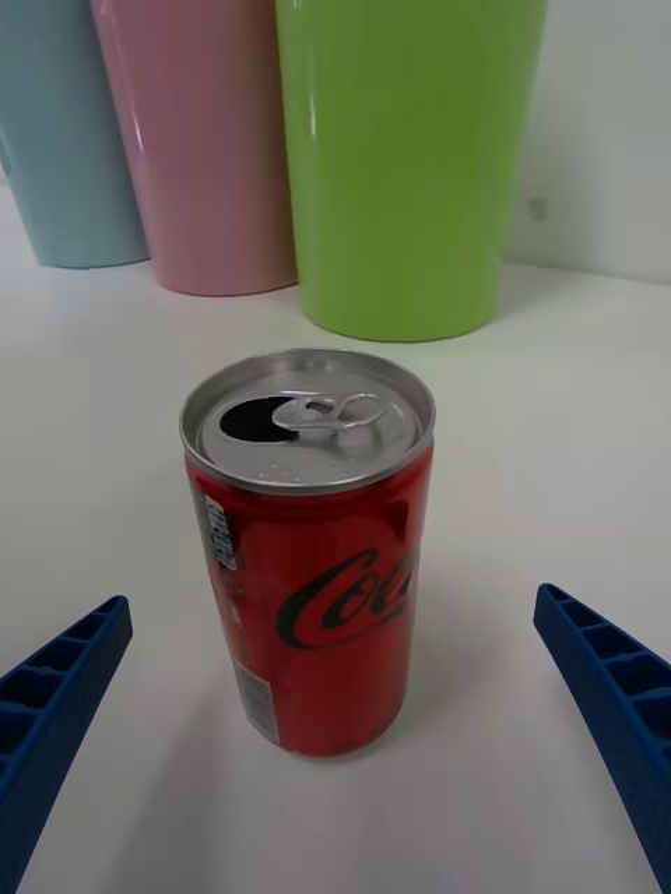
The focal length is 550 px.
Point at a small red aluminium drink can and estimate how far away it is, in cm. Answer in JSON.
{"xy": [311, 500], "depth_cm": 9.7}
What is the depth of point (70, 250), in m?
0.504
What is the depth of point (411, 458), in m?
0.105
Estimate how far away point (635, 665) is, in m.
0.108
